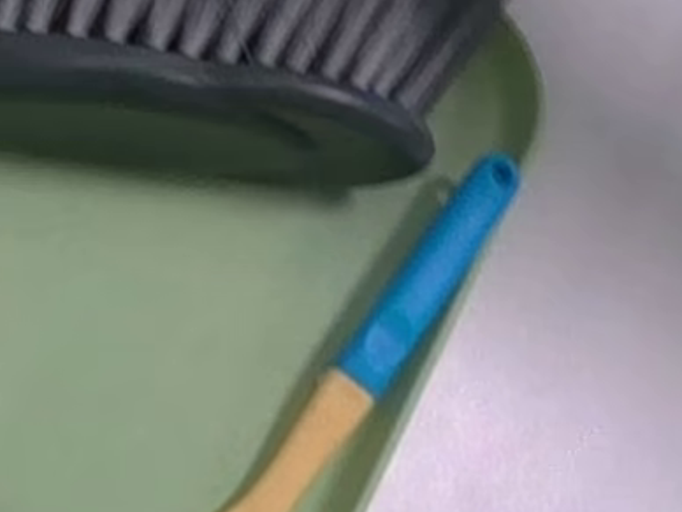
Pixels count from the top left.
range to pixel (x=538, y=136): 33.1 cm
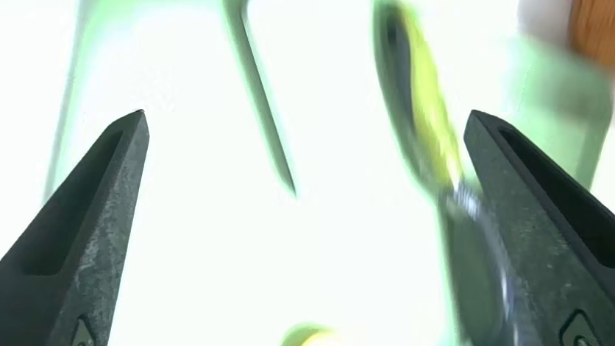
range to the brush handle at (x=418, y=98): 28.8 cm
